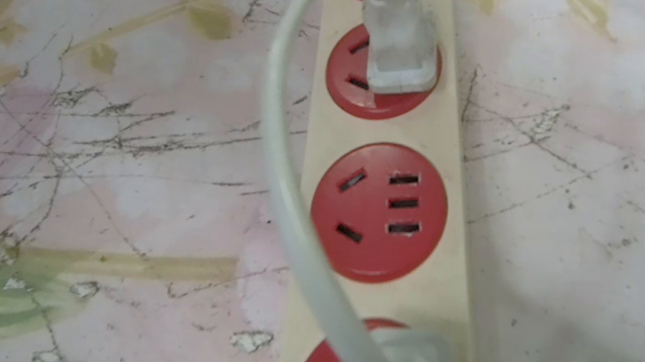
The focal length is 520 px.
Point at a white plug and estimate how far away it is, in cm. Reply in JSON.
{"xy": [397, 19], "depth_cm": 13.7}
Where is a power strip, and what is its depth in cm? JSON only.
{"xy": [422, 297], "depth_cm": 12.4}
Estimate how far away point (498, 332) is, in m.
0.14
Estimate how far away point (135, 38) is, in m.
0.23
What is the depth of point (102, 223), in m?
0.18
